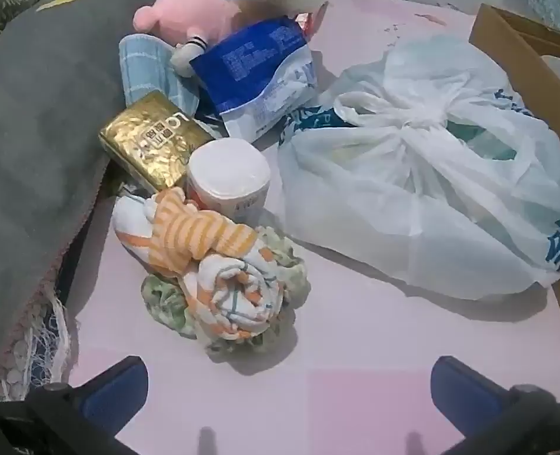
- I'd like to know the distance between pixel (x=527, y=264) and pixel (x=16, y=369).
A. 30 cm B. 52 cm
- A
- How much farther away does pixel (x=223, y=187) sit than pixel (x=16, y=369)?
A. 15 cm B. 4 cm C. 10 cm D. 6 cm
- D
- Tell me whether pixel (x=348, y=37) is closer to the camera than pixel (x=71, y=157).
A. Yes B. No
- B
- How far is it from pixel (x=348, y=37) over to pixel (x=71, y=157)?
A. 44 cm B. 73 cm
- A
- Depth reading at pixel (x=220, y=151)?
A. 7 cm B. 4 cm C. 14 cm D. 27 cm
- D
